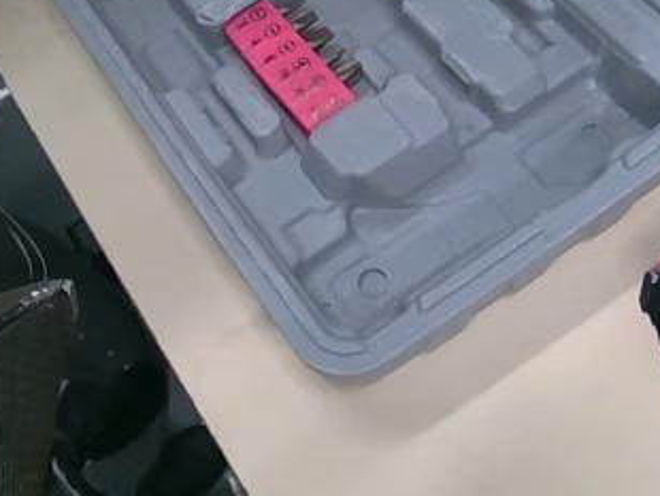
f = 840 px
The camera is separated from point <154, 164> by 24.1 cm.
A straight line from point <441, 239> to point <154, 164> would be 8.7 cm long.
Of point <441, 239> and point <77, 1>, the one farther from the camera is point <77, 1>.
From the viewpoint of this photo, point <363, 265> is 21.1 cm away.
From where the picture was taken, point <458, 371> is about 20.4 cm away.
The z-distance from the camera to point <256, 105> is 22.3 cm.
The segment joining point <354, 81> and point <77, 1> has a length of 8.9 cm.
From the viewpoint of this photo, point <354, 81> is 22.9 cm away.
